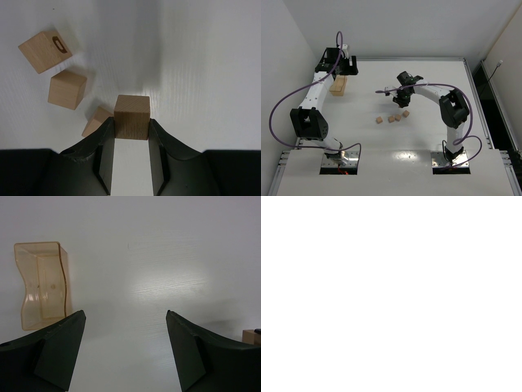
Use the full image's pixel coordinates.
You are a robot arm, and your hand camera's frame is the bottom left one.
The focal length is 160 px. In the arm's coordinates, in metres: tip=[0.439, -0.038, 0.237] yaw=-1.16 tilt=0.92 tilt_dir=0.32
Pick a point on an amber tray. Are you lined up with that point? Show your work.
Amber tray: at (40, 285)
Going straight down, the gripper lands at: (117, 306)
Error right in the image: about -0.166 m
Error up in the image: about 0.048 m
Image right, in the arm's axes = (cos(yaw), sin(yaw)) = (cos(-1.16), sin(-1.16)) = (0.399, -0.917)
Image up, in the arm's axes = (-sin(yaw), cos(yaw)) = (0.917, 0.399)
Move = error right * image right + error up * image up = -0.166 * (0.399, -0.917) + 0.048 * (0.917, 0.399) = (-0.022, 0.171) m
Target = tip + move = (0.439, -0.038) + (-0.022, 0.171) = (0.417, 0.133) m
Length of the move = sqrt((-0.022)^2 + 0.171^2) = 0.172 m
Lined up (within 0.02 m)? 0.172 >= 0.02, so no
